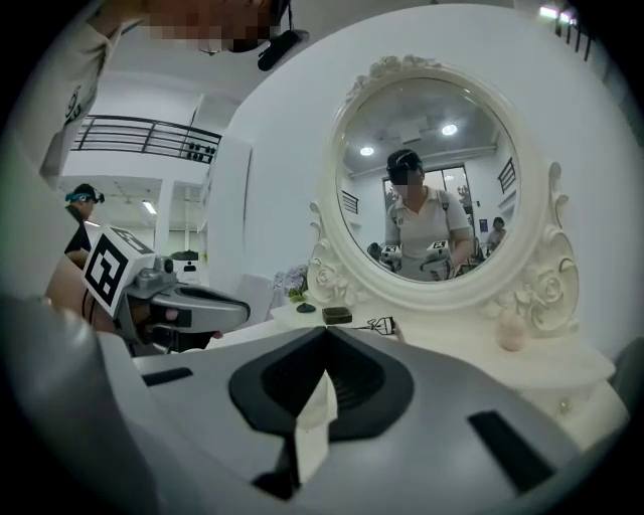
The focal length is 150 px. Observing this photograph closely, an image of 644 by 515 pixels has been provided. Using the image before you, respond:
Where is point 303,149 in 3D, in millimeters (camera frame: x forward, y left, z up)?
(562, 84, 443)

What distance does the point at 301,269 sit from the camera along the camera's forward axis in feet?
1.679

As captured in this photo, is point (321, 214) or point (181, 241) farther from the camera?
point (181, 241)

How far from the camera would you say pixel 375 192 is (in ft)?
1.214

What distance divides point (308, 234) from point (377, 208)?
0.266 m

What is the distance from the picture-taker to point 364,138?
37.8 centimetres

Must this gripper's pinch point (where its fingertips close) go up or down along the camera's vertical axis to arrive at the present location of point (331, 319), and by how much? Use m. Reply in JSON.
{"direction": "down", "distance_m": 0.094}

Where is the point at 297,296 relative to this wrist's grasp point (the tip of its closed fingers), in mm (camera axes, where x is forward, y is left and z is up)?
(388, 80, -87)

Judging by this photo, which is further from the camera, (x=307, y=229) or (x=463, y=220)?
(x=307, y=229)

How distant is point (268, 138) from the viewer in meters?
0.833

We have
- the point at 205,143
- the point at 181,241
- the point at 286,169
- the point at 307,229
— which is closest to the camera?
the point at 307,229

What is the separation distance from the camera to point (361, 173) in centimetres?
39.4

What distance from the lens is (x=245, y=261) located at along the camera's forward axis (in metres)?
1.017

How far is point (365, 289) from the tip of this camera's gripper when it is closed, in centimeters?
26.7

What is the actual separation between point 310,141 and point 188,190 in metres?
3.901

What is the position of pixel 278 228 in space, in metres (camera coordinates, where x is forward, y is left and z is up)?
(0.704, 0.216, 0.123)

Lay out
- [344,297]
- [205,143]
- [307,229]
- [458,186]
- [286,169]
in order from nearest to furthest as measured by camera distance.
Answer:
[458,186] → [344,297] → [307,229] → [286,169] → [205,143]

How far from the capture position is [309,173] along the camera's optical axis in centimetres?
53.4

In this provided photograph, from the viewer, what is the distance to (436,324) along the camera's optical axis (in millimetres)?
243

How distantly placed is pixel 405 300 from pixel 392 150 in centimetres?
37.1

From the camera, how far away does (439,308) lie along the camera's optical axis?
23.4 centimetres

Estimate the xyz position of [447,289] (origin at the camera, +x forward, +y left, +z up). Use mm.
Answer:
(228, -225, -63)

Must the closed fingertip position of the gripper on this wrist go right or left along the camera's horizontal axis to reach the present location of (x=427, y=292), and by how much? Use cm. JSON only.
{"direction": "right", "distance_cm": 20.3}

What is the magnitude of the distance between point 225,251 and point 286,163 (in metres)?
0.714

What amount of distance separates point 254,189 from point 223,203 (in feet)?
0.789

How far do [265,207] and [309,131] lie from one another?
466 millimetres

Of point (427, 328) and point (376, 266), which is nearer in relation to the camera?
point (427, 328)
